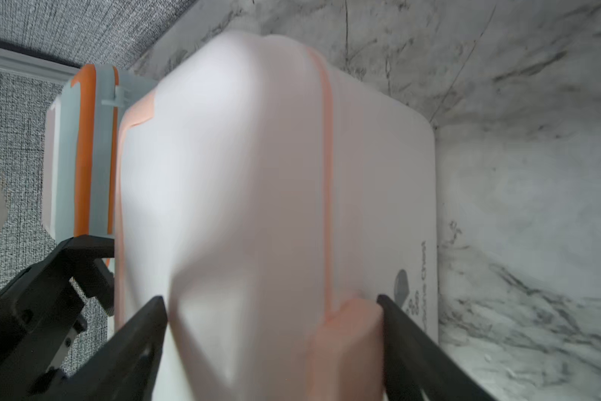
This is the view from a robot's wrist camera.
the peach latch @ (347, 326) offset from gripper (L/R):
0.023 m to the right
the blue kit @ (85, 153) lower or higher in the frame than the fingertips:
higher
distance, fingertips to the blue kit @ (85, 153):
0.265 m
